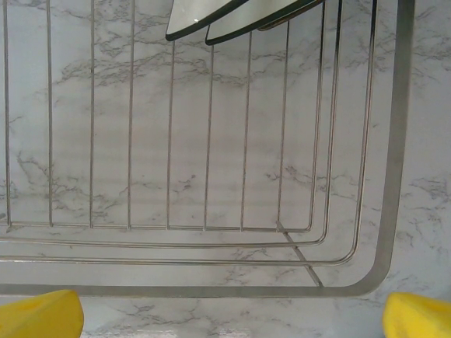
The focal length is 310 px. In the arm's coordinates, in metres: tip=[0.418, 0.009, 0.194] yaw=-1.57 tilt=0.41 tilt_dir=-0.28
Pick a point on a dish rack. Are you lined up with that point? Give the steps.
Dish rack: pixel (240, 235)
Spot straight below the gripper: (210, 221)
Gap right in the picture ≈ 0.027 m
Gap up in the picture ≈ -0.013 m
Picture right, in the arm's axes = (cos(yaw), sin(yaw)) = (cos(-1.57), sin(-1.57)) = (0.001, -1.000)
Picture up, in the arm's axes = (-sin(yaw), cos(yaw)) = (1.000, 0.001)
Move = gap right × picture right + gap up × picture up = 0.027 × (0.001, -1.000) + (-0.013) × (1.000, 0.001) = (-0.013, -0.027) m
Goal = tip + move = (0.418, 0.009) + (-0.013, -0.027) = (0.405, -0.018) m
Length of the move = √((-0.013)² + (-0.027)²) = 0.030 m
Lined up (within 0.02 m)? 0.030 ≥ 0.02, so no
